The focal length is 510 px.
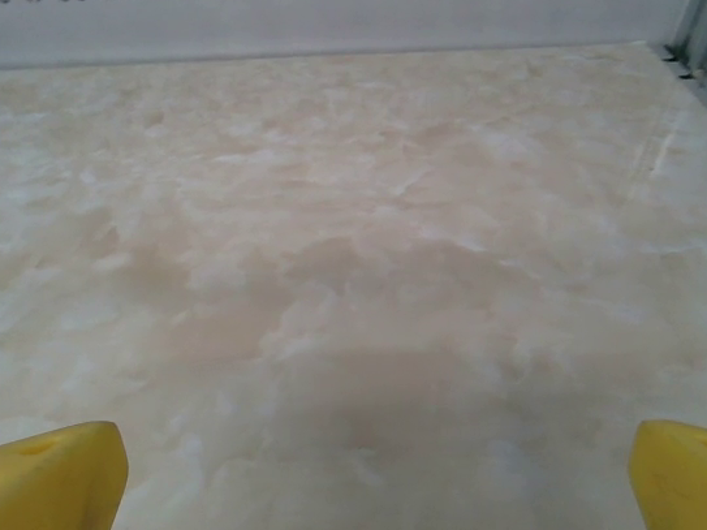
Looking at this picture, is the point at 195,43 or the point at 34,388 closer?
the point at 34,388

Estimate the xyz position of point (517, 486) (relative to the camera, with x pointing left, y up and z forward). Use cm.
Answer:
(-5.6, -7.6, 17.3)

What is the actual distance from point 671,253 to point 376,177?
6.17 inches

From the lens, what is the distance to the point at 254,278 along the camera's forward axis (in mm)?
245

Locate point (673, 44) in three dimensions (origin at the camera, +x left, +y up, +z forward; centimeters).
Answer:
(-27.6, 19.0, 42.1)

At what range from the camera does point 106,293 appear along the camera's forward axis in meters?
0.24

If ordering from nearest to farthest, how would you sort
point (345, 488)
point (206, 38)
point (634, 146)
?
point (345, 488)
point (634, 146)
point (206, 38)

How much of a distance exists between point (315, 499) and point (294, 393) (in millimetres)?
41

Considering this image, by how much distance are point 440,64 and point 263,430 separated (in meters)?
0.30

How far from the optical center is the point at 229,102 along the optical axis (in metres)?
0.36

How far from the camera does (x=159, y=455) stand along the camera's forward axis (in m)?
0.19

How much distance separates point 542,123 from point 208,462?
0.903 feet

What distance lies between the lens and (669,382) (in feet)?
0.64

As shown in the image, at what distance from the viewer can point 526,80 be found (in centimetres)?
36.3

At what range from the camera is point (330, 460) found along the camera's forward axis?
0.18 meters

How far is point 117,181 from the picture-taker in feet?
0.98

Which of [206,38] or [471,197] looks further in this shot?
[206,38]

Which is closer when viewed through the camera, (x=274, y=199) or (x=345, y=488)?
(x=345, y=488)

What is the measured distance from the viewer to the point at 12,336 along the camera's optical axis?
228 mm

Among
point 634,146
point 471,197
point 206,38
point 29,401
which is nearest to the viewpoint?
point 29,401

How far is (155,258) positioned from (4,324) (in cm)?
6.9

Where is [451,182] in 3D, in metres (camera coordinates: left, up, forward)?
(-0.055, 0.046, 0.286)

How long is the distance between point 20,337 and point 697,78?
501 mm
